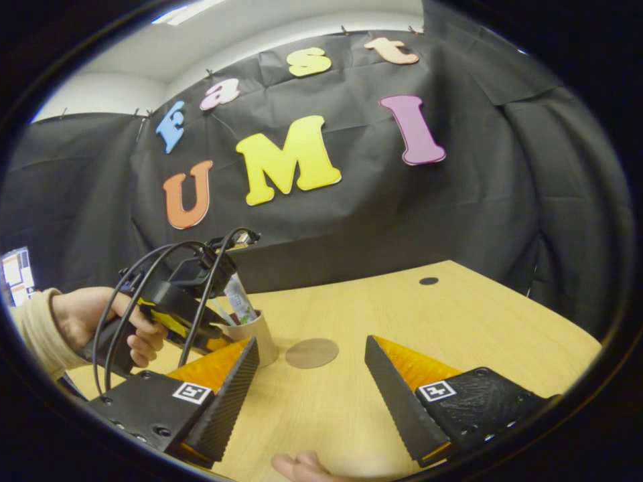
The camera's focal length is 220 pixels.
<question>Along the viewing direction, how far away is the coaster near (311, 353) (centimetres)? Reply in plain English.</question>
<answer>The coaster near (311, 353) sits about 32.4 cm away.</answer>
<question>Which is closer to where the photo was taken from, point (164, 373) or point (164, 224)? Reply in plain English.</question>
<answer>Point (164, 373) is the nearer one.</answer>
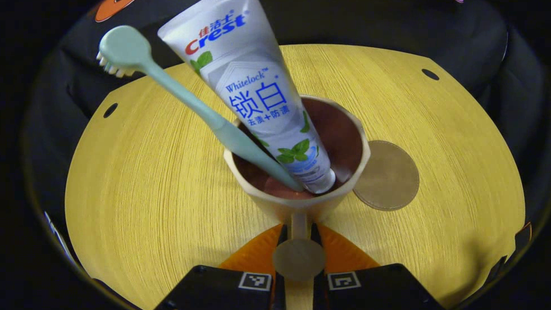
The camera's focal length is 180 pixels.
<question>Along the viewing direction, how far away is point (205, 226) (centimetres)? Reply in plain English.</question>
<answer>Point (205, 226) sits about 18.1 cm away.</answer>
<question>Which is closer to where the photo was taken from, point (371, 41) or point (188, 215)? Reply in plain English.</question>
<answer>Point (188, 215) is the nearer one.</answer>
